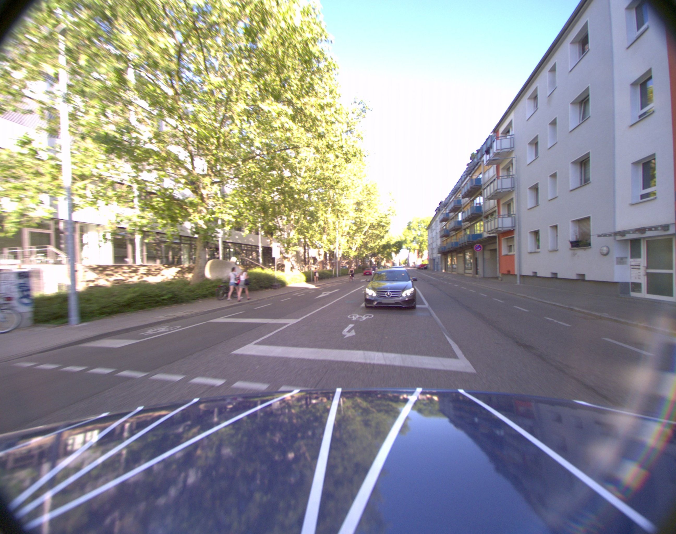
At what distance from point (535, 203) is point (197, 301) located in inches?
791

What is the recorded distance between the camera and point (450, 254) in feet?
132

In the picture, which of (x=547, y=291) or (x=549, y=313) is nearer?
(x=549, y=313)

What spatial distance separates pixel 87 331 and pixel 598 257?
60.1ft

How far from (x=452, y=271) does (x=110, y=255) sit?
42.0 meters

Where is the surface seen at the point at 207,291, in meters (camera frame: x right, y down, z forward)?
(-6.68, 1.09, 12.07)

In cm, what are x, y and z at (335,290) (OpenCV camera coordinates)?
(-29, 154, 1779)

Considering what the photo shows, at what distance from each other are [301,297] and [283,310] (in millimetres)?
4021

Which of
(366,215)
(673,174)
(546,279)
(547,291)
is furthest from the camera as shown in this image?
(366,215)

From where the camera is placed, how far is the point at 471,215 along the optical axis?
24.1 m

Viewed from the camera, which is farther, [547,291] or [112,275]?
[112,275]

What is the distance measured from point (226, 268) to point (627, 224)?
60.7 ft

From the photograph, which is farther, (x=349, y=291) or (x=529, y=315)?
(x=349, y=291)

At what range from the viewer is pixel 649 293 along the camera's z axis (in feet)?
27.7

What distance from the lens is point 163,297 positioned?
387 inches

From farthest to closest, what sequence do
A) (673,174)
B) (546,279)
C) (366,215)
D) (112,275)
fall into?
(366,215) → (112,275) → (546,279) → (673,174)

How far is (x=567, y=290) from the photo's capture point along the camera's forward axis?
11874mm

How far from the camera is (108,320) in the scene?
313 inches

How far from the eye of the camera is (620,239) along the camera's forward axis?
8689 millimetres

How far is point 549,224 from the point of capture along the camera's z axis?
42.2 ft

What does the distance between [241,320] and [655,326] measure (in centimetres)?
1159

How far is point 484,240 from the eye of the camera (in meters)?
20.7

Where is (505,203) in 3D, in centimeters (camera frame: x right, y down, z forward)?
(1272, -504, 1817)
